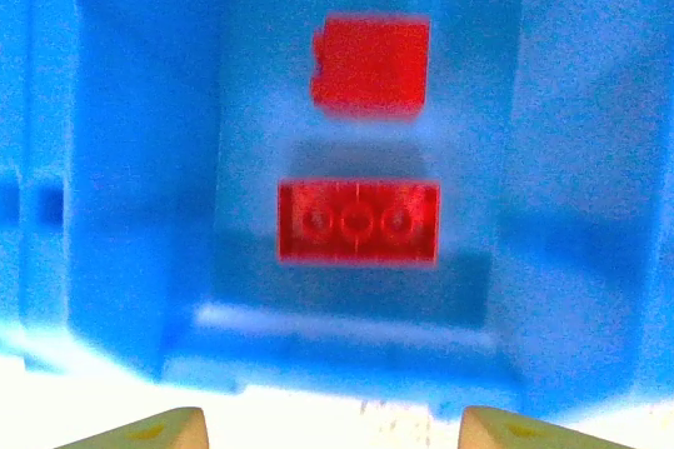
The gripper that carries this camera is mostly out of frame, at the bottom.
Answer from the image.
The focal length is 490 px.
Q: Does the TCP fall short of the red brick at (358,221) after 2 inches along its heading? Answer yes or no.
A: yes
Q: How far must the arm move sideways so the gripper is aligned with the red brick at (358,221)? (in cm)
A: 1.1 to the right
